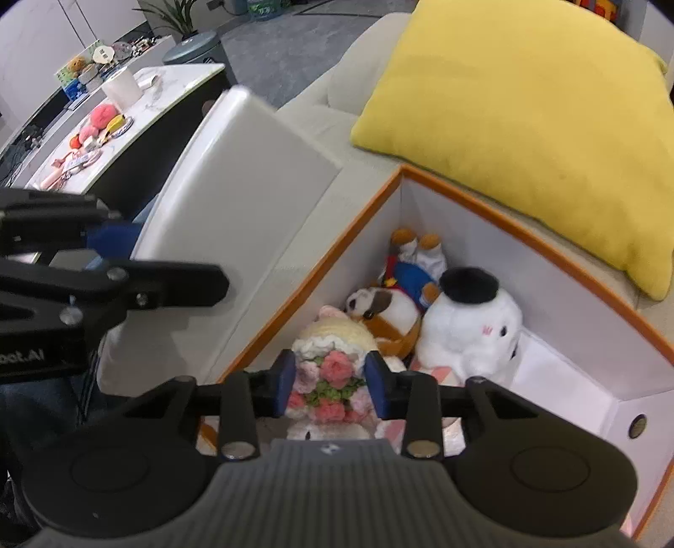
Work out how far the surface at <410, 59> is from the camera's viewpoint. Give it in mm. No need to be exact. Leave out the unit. 293
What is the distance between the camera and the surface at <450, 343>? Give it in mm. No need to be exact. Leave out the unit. 191
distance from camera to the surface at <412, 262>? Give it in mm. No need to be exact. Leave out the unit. 236
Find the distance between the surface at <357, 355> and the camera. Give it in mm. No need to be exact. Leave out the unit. 131
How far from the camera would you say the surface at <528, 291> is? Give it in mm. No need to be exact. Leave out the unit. 198
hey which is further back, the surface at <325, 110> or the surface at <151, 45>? surface at <151, 45>
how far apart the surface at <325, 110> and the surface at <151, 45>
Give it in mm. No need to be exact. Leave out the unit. 1923
